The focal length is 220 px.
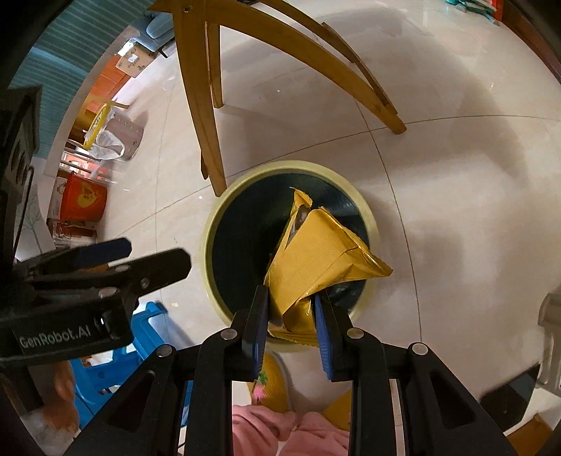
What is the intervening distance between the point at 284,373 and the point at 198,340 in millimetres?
357

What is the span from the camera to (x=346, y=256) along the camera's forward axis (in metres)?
0.091

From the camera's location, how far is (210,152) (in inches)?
17.86

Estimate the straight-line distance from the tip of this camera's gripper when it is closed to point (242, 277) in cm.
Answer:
31.1

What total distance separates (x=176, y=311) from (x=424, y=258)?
2.943 ft

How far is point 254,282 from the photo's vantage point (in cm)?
44.5

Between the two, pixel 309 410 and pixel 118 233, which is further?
pixel 118 233

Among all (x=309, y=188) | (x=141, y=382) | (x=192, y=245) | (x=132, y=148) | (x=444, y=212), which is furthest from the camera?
(x=132, y=148)

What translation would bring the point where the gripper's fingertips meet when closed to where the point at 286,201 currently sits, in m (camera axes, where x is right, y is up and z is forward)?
(-0.007, 0.104, 0.265)

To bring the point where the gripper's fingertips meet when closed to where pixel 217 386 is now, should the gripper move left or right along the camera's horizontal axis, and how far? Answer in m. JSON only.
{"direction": "left", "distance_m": 0.023}

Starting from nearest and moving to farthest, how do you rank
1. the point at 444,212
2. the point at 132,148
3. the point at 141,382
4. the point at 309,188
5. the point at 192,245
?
the point at 141,382, the point at 309,188, the point at 444,212, the point at 192,245, the point at 132,148

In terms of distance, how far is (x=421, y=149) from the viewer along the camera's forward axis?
0.519 metres

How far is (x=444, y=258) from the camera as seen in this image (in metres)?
0.474

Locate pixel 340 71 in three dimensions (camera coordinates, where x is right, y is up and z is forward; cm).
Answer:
(10.0, 32.6, 31.6)

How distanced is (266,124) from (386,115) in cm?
43.9

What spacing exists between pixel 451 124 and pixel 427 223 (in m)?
0.368

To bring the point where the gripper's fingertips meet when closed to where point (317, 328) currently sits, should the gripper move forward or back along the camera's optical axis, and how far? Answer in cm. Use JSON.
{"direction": "back", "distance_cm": 3.8}

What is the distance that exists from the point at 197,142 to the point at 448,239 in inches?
40.40

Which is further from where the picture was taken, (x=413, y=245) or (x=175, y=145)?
(x=175, y=145)

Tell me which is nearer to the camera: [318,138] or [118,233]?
[318,138]

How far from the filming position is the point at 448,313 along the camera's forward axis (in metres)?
0.447

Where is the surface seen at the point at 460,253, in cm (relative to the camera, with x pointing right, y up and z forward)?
(47.4, -4.2, 45.5)

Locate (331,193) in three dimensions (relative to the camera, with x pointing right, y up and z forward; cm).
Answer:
(6.4, 6.9, 32.0)

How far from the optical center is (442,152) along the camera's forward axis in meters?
0.491

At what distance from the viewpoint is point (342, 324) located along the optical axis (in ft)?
0.272

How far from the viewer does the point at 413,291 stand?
1.624 ft

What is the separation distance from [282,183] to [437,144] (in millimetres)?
529
